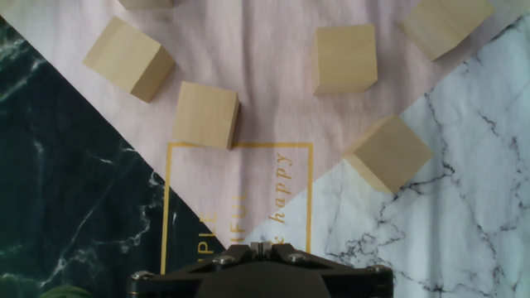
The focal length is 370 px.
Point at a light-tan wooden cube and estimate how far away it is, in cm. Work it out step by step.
Pixel: (209, 103)
Opposite edges: (177, 110), (235, 121)
Span in pixels = sqrt((235 - 177)**2 + (121 - 110)**2) = 59 px
Real span ~ 6.1 cm
Distance = focal length * real span / span in pixels = 370 * 6.1 / 59 = 38.3 cm
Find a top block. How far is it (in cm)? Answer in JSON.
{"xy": [343, 48], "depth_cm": 38.8}
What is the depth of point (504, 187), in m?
0.44
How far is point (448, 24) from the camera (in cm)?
39.3
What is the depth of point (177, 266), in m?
0.43
